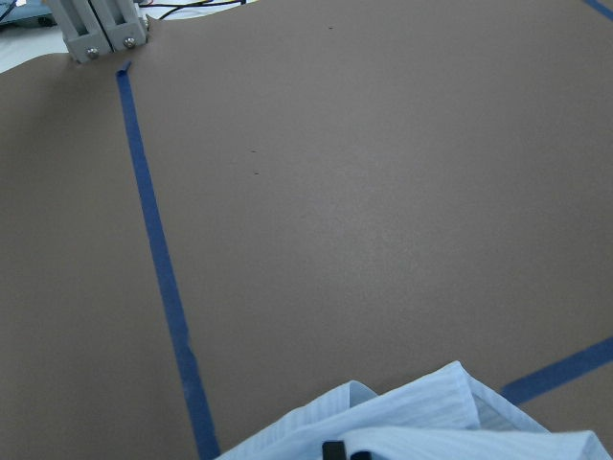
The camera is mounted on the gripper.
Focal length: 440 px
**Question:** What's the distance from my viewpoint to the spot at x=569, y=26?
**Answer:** 368 millimeters.

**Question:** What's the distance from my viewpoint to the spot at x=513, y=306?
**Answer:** 233 millimeters.

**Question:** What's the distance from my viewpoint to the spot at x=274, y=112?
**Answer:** 339 millimeters.

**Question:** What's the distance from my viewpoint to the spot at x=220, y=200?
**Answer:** 294 millimeters.

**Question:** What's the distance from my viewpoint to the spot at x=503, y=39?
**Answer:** 365 millimeters.

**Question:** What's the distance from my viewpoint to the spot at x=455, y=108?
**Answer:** 323 millimeters.

